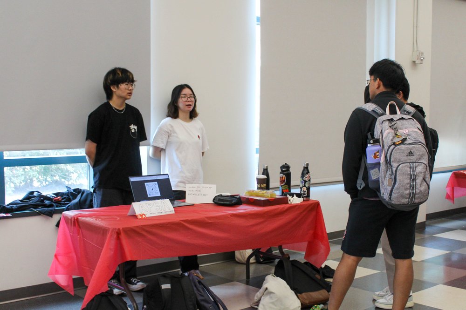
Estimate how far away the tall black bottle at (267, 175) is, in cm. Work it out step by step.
Opposite edges: (264, 165), (268, 190)
Real span ~ 17.9 cm
Span in pixels = sqrt((268 - 264)**2 + (190 - 165)**2) = 25 px
Focal length ~ 470 px
Distance = focal length * real span / span in pixels = 470 * 17.9 / 25 = 336.5 cm
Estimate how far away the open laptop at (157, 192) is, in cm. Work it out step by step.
Opposite edges: (129, 178), (192, 204)
Real span ~ 39.0 cm
Span in pixels = sqrt((192 - 129)**2 + (204 - 178)**2) = 68 px
Distance = focal length * real span / span in pixels = 470 * 39.0 / 68 = 269.6 cm
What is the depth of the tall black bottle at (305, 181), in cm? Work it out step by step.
Opposite edges: (305, 162), (305, 200)
Real span ~ 25.5 cm
Span in pixels = 200 - 162 = 38 px
Distance = focal length * real span / span in pixels = 470 * 25.5 / 38 = 315.4 cm
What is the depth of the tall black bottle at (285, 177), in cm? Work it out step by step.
Opposite edges: (285, 163), (285, 195)
Real span ~ 22.4 cm
Span in pixels = 195 - 163 = 32 px
Distance = focal length * real span / span in pixels = 470 * 22.4 / 32 = 329.0 cm
